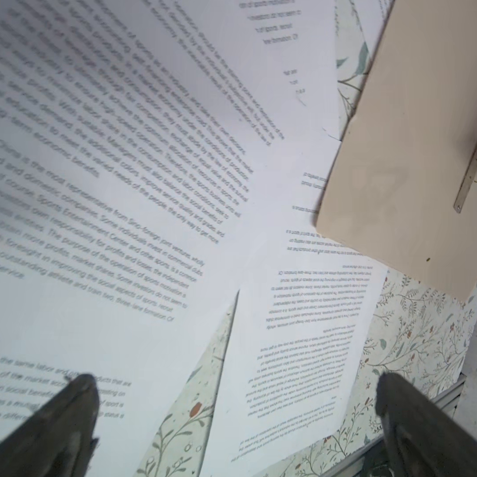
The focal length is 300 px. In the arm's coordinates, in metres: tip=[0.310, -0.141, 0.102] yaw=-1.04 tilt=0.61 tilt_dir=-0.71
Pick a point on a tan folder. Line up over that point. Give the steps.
Tan folder: at (416, 150)
Where the gripper would land: (147, 274)
Error right in the image ≈ 0.295 m
Error up in the image ≈ 0.055 m
Image right, in the arm's axes = (cos(yaw), sin(yaw)) = (cos(-1.04), sin(-1.04)) = (0.506, -0.862)
Image up, in the arm's axes = (-sin(yaw), cos(yaw)) = (0.862, 0.506)
Move = error right · image right + error up · image up = 0.295 · (0.506, -0.862) + 0.055 · (0.862, 0.506) = (0.197, -0.226) m
New position = tip + move = (0.310, -0.141) + (0.197, -0.226) = (0.507, -0.367) m
Length of the move = √(0.197² + (-0.226)²) = 0.300 m
Lined up before moving (within 0.02 m)? 0.300 ≥ 0.02, so no
